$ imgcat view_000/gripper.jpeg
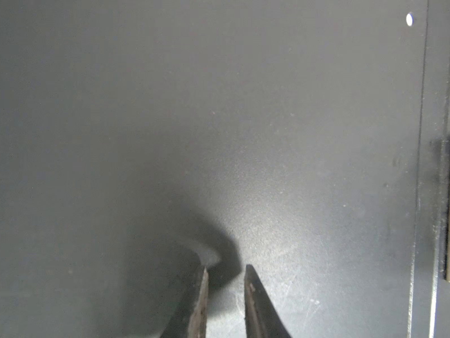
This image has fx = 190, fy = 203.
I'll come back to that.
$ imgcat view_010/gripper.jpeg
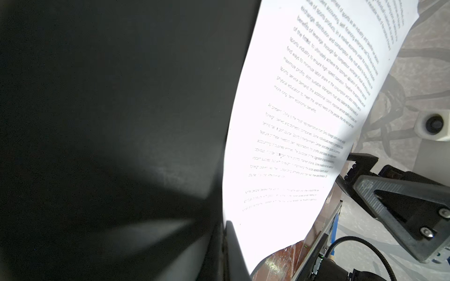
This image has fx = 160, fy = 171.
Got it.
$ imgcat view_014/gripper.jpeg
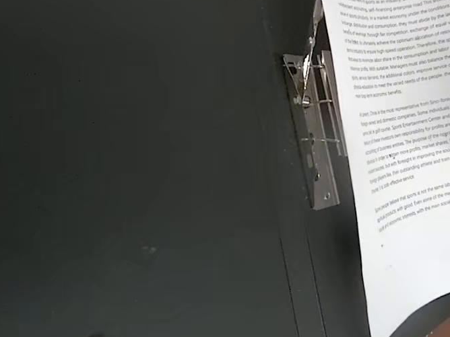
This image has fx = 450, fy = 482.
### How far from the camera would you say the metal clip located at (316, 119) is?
31 centimeters.

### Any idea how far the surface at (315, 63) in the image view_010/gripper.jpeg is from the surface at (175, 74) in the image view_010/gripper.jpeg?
10 centimeters.

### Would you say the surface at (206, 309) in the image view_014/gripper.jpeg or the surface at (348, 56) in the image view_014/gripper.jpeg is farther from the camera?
The surface at (348, 56) in the image view_014/gripper.jpeg.

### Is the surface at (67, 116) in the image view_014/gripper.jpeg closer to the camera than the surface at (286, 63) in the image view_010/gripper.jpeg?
No.

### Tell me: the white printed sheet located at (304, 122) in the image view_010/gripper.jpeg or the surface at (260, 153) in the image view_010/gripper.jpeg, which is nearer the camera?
The surface at (260, 153) in the image view_010/gripper.jpeg.

